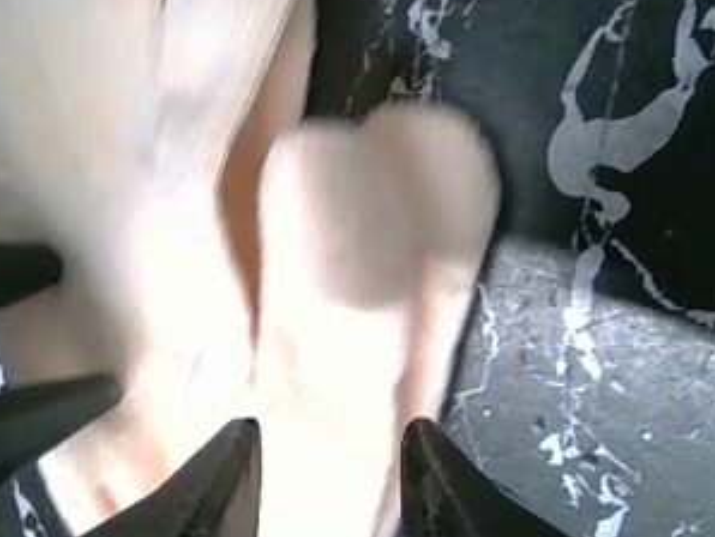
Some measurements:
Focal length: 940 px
<question>Depth-wise, the spot at pixel x=217, y=298 or the spot at pixel x=646, y=118: which comes first?</question>
<answer>Closer: the spot at pixel x=646, y=118</answer>
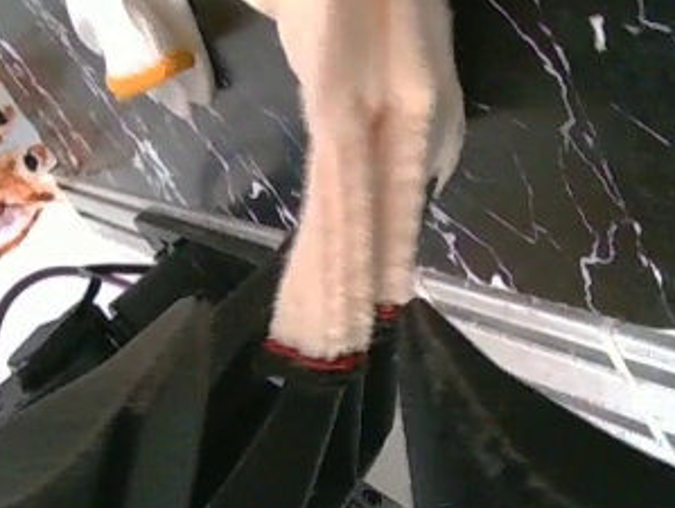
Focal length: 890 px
<question>Depth-wise, the spot at pixel x=150, y=335 or the spot at pixel x=303, y=168: which comes first?</question>
<answer>Closer: the spot at pixel x=150, y=335</answer>
